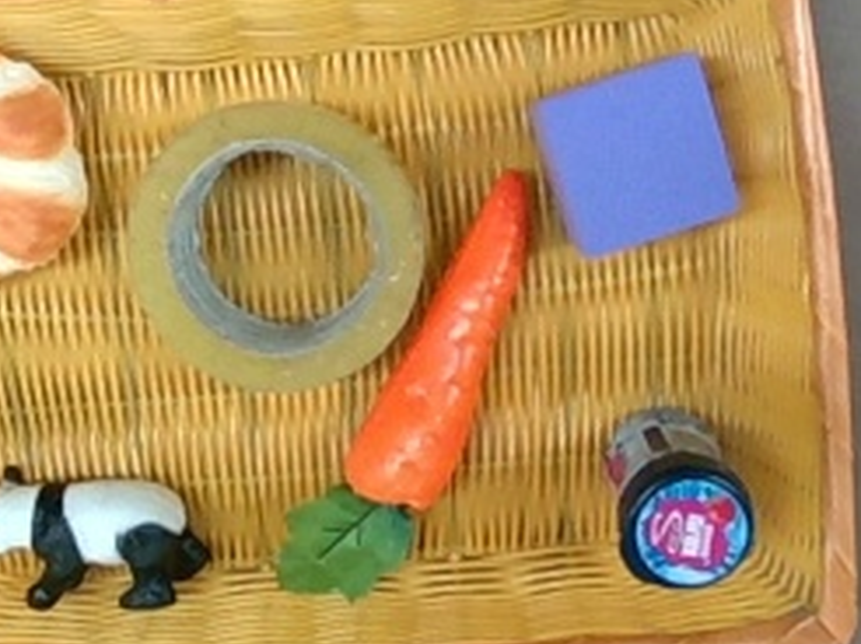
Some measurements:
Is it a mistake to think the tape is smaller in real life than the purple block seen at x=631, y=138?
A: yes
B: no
A: yes
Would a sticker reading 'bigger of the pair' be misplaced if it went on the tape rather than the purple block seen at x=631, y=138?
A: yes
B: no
B: no
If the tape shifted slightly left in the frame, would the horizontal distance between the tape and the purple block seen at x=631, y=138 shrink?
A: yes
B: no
B: no
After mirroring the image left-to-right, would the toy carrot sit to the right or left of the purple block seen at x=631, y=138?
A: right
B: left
A: right
